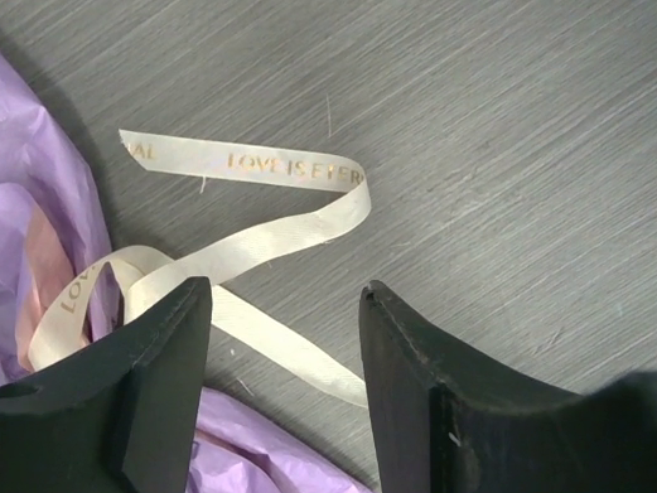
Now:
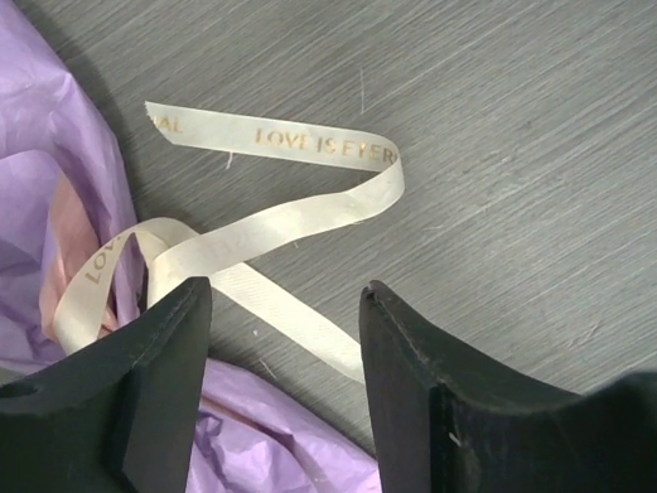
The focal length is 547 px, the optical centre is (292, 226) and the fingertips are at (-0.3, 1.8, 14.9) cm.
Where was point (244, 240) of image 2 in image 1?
[217, 263]
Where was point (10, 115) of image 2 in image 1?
out of view
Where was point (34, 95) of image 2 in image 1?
[8, 128]
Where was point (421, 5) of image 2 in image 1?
[382, 34]
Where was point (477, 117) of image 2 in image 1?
[438, 138]
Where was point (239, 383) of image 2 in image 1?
[215, 406]
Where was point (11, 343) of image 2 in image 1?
out of view
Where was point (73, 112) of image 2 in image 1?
[47, 144]
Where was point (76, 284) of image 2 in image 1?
[51, 313]
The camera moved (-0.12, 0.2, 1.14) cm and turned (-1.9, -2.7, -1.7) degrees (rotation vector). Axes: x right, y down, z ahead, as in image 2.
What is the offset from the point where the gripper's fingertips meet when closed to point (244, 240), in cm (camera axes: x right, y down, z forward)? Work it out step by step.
In image 1: (217, 263)
Lens distortion: small
With the camera's turn undone = (217, 263) rotated by (1.9, 2.7, 1.7) degrees = (242, 243)
Shift in y = 243 - 240 = 3 px, too small to triangulate
Depth ≈ 34.7 cm
Right of the camera = (x - centre x) * depth / focal length = (244 - 292) * 34.7 / 547 = -3.0 cm
Down from the camera = (y - centre y) * depth / focal length = (240 - 226) * 34.7 / 547 = 0.9 cm
Offset = (right, down, depth) - fingertips = (-3.0, 0.9, 34.7) - (-0.3, 1.8, 14.9) = (-2.7, -0.9, 19.8) cm
Is that point where the fingertips would close? no
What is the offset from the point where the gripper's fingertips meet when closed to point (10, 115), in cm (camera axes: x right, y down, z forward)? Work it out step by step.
In image 1: out of view, so can't triangulate
Depth ≈ 29.6 cm
Right of the camera ≈ -15.4 cm
Down from the camera ≈ -6.1 cm
Offset = (right, down, depth) - fingertips = (-15.4, -6.1, 29.6) - (-0.3, 1.8, 14.9) = (-15.1, -7.9, 14.7) cm
Is that point where the fingertips would close? no
